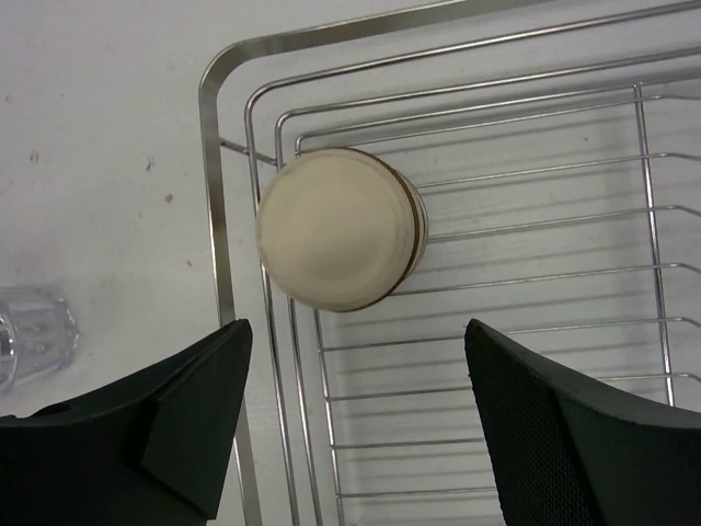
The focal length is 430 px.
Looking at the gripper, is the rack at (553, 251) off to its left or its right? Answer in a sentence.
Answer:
Relative to the end effector, the rack falls on the right.
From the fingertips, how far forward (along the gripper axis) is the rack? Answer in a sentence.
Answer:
Measured along the approach axis, the fingertips are short of the rack by 96 mm.
